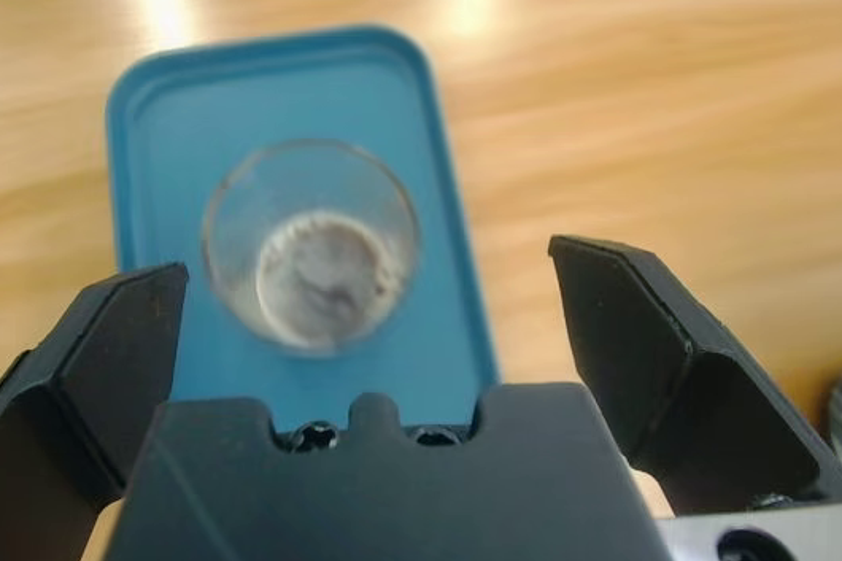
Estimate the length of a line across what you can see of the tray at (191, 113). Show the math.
Real size ~ 17.0 cm
Opposite edges: (120, 264), (462, 216)
Size in pixels = sqrt((462 - 120)**2 + (264 - 216)**2) = 345 px
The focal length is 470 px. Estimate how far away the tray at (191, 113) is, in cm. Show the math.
Distance = focal length * real size / size in pixels = 470 * 17.0 / 345 = 23.2 cm
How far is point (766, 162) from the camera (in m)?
0.247
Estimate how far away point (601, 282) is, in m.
0.099
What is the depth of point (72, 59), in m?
0.255
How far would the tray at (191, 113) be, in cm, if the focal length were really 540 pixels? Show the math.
Distance = focal length * real size / size in pixels = 540 * 17.0 / 345 = 26.6 cm
